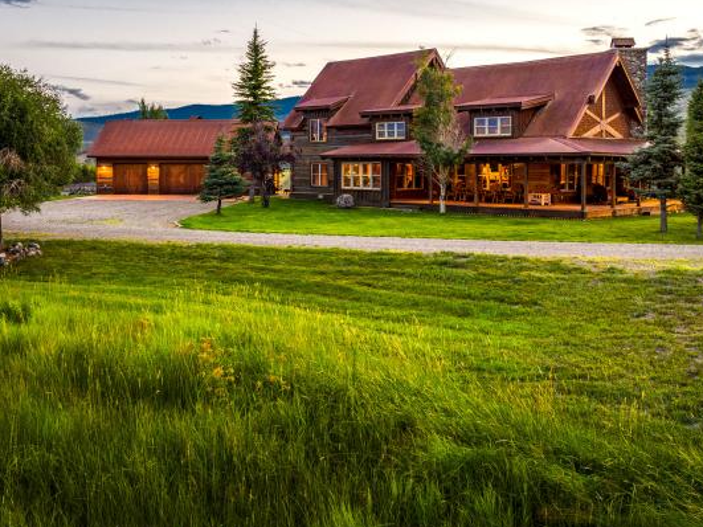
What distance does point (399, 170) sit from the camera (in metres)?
44.6

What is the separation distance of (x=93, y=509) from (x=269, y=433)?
1.57 metres

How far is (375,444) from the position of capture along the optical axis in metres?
5.22

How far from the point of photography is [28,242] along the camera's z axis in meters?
22.4

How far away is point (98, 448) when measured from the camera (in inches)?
180

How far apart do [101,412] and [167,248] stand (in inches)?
637

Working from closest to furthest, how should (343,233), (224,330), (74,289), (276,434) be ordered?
(276,434), (224,330), (74,289), (343,233)

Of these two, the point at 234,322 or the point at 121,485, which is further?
the point at 234,322

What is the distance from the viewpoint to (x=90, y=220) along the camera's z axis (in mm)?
32447

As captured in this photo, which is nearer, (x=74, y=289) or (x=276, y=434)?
(x=276, y=434)

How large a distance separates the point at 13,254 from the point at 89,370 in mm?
16493

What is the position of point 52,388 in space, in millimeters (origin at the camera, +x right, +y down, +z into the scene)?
(-2742, 1150, 5939)

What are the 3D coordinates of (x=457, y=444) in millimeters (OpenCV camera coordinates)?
(749, 1293, 4935)

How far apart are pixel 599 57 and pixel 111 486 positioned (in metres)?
40.7

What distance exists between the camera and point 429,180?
40.6 metres

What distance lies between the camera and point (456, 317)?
1309 cm

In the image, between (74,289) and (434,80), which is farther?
(434,80)

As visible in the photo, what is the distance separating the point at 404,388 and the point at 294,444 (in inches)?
59.3

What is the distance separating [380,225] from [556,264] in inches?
538

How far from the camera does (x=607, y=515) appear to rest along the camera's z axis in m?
4.08

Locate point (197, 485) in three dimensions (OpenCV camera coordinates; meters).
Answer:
(-0.98, 1.41, 4.23)

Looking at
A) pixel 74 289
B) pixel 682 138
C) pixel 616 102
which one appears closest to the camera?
pixel 74 289

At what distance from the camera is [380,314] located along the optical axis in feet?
43.0
